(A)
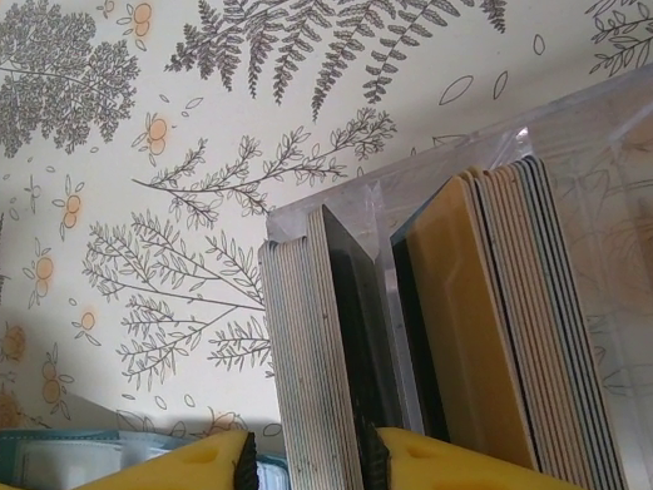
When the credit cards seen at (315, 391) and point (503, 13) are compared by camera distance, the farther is point (503, 13).
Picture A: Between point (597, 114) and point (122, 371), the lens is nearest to point (597, 114).
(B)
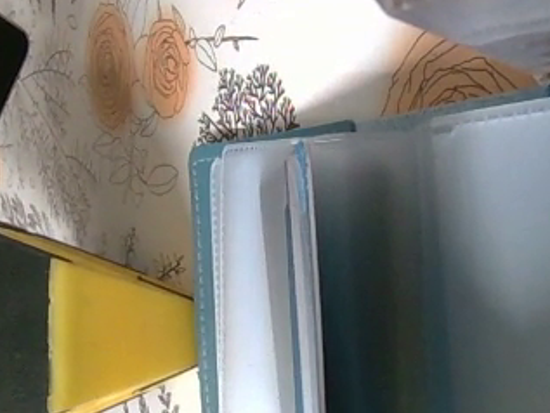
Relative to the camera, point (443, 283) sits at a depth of 0.10 metres.
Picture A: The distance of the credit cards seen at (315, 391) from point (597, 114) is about 0.11 metres.
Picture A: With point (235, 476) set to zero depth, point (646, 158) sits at 0.07 metres.
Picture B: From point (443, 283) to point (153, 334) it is 0.09 metres.
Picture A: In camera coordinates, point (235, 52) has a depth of 0.20 metres.
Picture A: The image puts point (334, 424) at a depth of 0.10 metres.
